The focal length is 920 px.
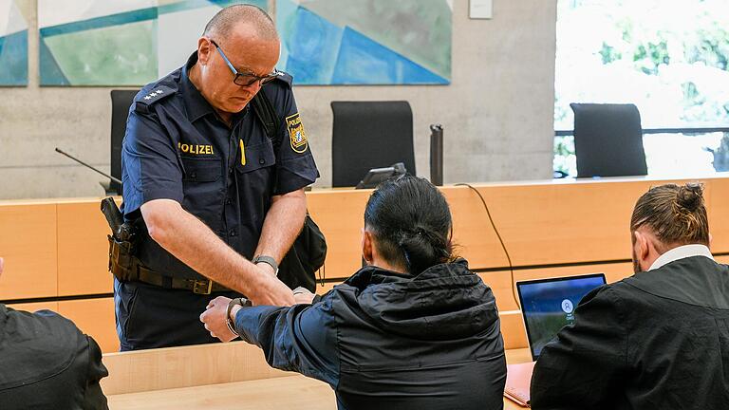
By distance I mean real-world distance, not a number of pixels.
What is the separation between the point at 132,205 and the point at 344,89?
137 inches

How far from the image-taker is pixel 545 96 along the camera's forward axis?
20.3 feet

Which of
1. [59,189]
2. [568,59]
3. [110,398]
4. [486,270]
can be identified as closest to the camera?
[110,398]

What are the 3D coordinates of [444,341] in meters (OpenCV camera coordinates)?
(0.15, 0.25, 1.71)

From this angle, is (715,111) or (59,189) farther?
(715,111)

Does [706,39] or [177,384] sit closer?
[177,384]

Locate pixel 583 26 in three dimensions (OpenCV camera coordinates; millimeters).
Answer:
(1585, -1297, 6695)

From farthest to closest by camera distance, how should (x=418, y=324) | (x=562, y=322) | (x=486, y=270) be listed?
1. (x=486, y=270)
2. (x=562, y=322)
3. (x=418, y=324)

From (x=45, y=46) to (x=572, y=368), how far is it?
4.06 metres

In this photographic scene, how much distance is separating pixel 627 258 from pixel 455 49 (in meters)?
2.23

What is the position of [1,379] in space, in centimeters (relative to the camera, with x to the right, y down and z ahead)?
(-56, 27, 142)

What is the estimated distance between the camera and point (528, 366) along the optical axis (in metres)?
2.43

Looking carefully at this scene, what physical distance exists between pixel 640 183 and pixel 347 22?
221cm

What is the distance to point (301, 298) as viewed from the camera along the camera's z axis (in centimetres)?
224

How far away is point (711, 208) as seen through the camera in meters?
4.23

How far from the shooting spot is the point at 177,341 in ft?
8.07

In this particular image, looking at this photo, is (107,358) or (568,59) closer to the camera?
(107,358)

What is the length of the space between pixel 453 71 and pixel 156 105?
382 centimetres

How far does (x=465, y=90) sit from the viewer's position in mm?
5988

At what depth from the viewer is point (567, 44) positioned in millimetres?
6660

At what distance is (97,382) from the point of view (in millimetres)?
1579

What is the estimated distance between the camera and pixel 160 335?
2.46 m

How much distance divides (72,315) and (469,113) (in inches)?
127
